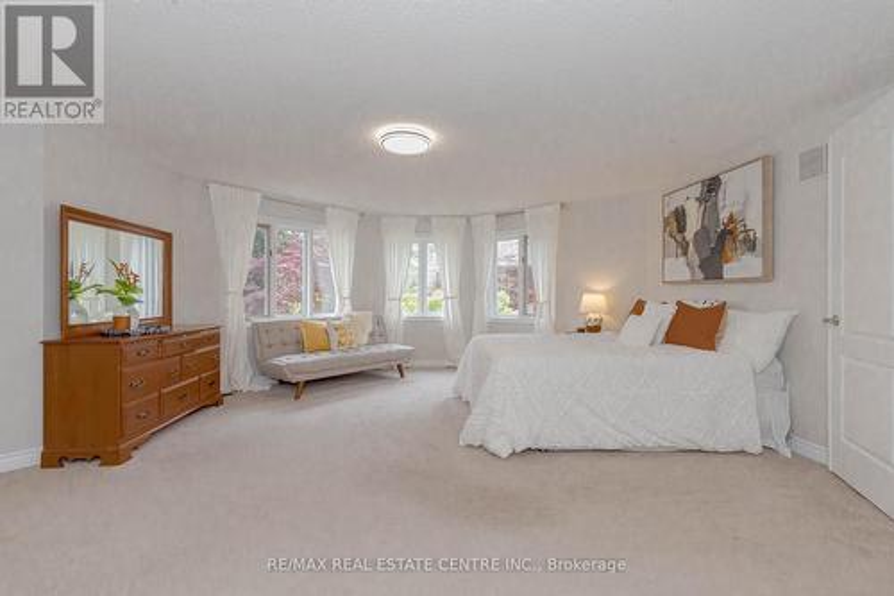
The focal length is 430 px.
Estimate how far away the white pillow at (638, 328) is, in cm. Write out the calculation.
Opposite edges: (619, 331), (656, 331)
Physical span ≈ 32.8 cm
Span in pixels = 656 − 619 = 37 px
Depth = focal length × physical span / span in pixels = 430 × 32.8 / 37 = 381.2 cm
